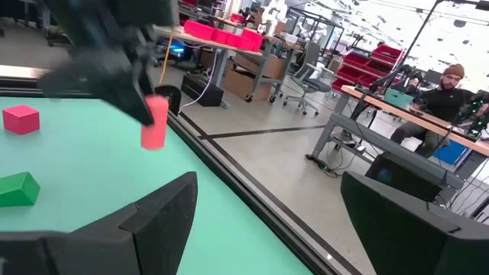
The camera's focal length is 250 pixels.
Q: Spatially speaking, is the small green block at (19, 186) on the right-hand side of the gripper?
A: no
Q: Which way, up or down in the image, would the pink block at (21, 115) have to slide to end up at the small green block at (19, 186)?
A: down
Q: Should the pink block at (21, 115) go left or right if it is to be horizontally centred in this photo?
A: right
